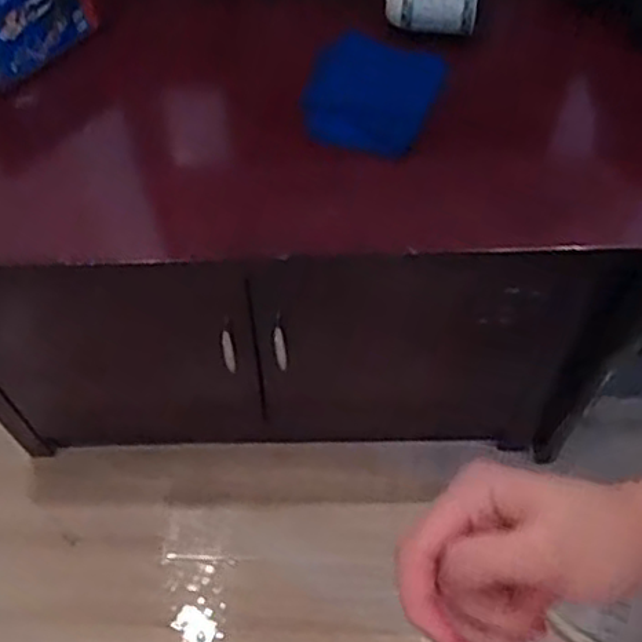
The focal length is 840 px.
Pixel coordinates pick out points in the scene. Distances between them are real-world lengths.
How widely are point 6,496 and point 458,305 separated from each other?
898mm

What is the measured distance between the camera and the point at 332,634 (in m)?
1.352

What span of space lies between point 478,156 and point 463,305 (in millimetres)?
374

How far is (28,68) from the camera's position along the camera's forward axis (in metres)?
1.048

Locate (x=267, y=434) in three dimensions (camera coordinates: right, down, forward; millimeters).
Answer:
(-95, 202, 1479)

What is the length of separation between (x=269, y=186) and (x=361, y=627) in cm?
86.2

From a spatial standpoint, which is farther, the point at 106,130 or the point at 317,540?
the point at 106,130

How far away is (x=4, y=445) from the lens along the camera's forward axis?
59.51 inches

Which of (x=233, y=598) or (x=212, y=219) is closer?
(x=233, y=598)

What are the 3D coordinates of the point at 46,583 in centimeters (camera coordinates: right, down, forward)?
(-46.1, 44.0, 137.1)

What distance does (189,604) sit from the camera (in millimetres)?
1379

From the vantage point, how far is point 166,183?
1723mm

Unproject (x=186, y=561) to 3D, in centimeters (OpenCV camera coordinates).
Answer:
(-23.1, 41.4, 142.0)

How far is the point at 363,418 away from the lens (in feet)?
4.675

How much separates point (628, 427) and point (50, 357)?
96.2cm

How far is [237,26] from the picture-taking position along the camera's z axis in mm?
1346

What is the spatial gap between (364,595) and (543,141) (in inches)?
30.63

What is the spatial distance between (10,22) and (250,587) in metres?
0.938

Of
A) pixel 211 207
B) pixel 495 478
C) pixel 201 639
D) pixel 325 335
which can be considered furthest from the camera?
pixel 211 207

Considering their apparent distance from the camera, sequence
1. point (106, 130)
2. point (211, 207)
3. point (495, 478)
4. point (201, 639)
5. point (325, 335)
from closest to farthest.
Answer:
point (495, 478) → point (325, 335) → point (201, 639) → point (106, 130) → point (211, 207)

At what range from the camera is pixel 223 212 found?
1781 millimetres

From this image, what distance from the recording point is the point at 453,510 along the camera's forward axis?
1.149 ft
